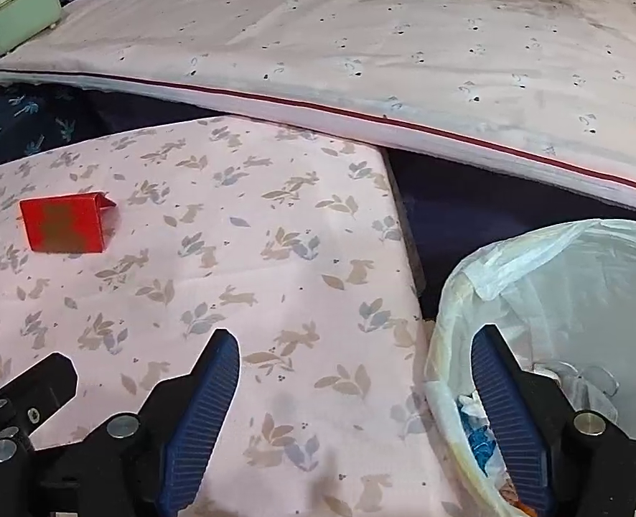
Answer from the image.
- Tell me the distance from the camera to point 564,323.
- 15.0 inches
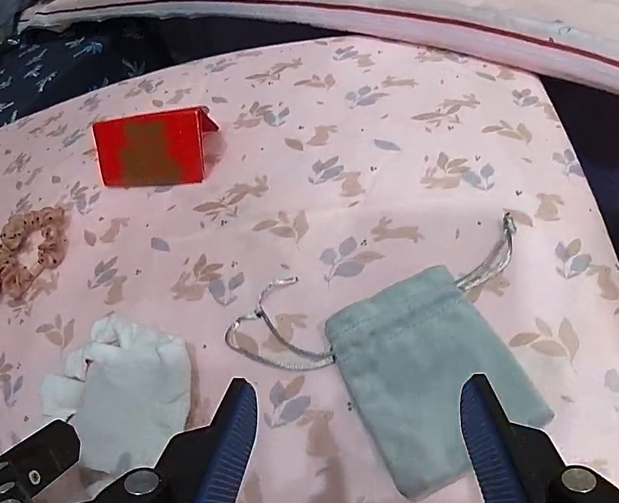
- Tell me the distance from the camera to point 81,144.
- 16.2 inches
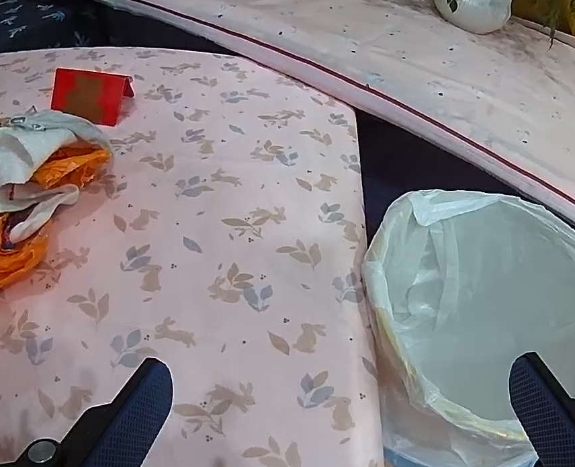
- Tell me the distance from the camera to point 136,448.
- 3.5 inches
